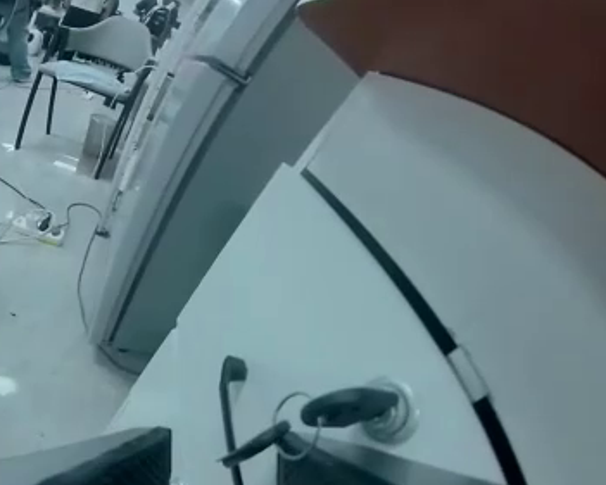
Question: Given the spot at pixel (189, 118) and the spot at pixel (315, 88), return the one farther from the camera.
Answer: spot at pixel (315, 88)

Question: Tell me the distance from the camera to the spot at pixel (104, 323). (Unit: millimeters)
Answer: 450

Question: How far is the spot at pixel (104, 411) from me, looking through this camera? (Unit: millimeters)
Answer: 401

